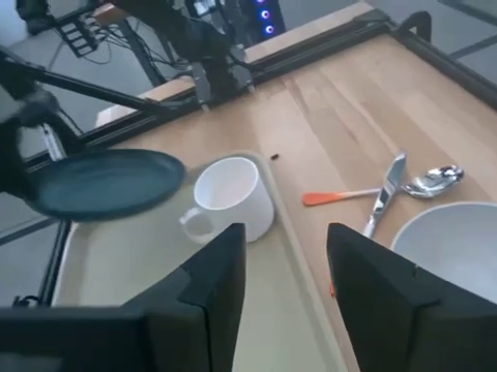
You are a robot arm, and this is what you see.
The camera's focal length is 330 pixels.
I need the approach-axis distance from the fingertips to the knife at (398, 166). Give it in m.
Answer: About 0.339 m along the axis.
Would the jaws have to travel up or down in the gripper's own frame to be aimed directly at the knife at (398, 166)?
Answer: Move the gripper down.
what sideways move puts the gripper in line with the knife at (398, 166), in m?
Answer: I'd say 0.183 m right.
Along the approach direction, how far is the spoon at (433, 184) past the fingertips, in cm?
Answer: Looks like 28.8 cm.
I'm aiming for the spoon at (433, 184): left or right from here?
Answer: right
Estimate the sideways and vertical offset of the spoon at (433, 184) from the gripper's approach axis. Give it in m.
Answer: Shift 0.208 m right and 0.089 m down.
